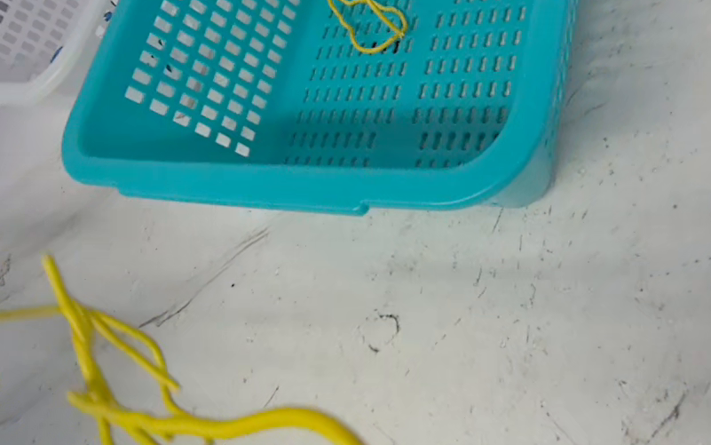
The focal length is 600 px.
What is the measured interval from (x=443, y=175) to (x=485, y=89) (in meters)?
0.142

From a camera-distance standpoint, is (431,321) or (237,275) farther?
(237,275)

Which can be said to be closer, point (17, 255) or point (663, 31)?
point (663, 31)

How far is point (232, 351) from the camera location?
0.371 m

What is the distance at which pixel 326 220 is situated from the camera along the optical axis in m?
0.362

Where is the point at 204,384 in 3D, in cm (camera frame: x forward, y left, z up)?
(37.5, 8.2, -8.6)

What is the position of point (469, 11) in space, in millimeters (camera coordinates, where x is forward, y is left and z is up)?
(343, -69, 118)

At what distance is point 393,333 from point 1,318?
35.3cm

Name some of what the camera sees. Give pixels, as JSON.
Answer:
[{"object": "yellow cables", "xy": [272, 419]}]

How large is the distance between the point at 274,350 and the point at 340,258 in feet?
0.195

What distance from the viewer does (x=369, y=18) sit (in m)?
0.389

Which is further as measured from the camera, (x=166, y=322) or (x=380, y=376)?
(x=166, y=322)

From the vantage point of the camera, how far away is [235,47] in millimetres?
389

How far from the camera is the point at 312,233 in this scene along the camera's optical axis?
365mm

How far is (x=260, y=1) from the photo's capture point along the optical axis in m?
0.399

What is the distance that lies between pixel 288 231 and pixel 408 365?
0.119 metres

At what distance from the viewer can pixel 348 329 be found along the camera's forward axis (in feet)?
1.074

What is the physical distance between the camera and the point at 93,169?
31.1cm
